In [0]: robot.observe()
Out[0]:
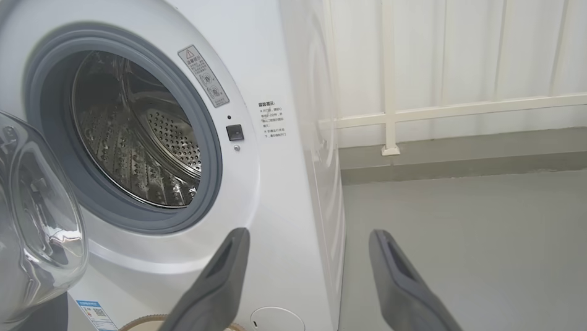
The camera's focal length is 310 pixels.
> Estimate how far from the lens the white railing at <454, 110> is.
~123.5 cm.
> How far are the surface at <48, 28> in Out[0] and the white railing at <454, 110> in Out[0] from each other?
~125.6 cm.
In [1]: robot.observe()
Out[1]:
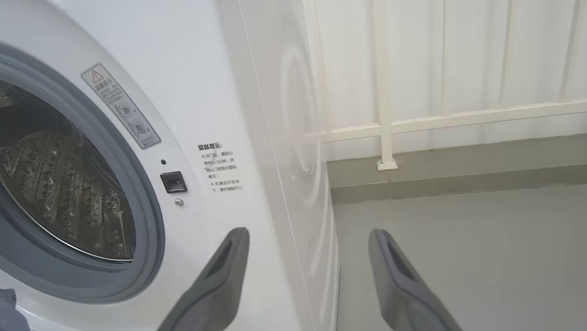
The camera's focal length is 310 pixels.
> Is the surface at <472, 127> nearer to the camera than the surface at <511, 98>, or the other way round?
The surface at <511, 98>.
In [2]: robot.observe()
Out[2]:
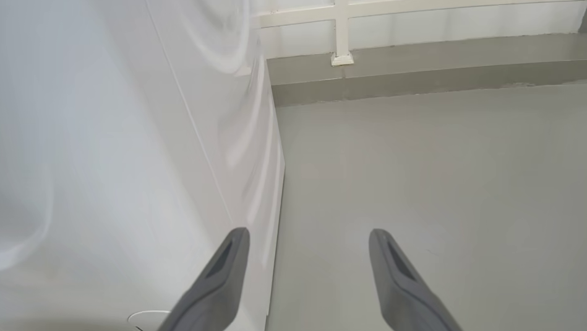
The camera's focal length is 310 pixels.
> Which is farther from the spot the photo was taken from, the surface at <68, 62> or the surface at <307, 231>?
The surface at <307, 231>.
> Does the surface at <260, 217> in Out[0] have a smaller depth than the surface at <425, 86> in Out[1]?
Yes.
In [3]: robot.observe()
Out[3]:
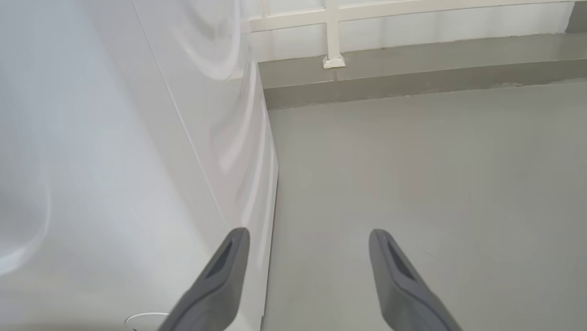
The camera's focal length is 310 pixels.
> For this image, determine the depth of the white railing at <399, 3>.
~100.8 cm.
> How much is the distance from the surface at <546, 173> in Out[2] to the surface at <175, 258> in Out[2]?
~75.3 cm.
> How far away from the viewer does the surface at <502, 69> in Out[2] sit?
~92.9 cm.
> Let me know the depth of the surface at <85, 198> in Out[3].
~23.8 cm.
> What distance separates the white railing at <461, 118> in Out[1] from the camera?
~110.5 cm.
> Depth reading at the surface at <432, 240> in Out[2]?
~53.8 cm.
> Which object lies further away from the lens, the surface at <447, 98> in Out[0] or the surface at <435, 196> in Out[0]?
The surface at <447, 98> in Out[0].
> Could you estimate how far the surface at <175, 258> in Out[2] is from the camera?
~27.6 cm.
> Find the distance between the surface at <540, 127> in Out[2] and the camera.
~77.1 cm.
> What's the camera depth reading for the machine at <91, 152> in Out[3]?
~21.2 cm.
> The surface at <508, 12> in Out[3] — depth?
~109.4 cm.
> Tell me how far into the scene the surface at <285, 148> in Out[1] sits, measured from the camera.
~35.6 cm.
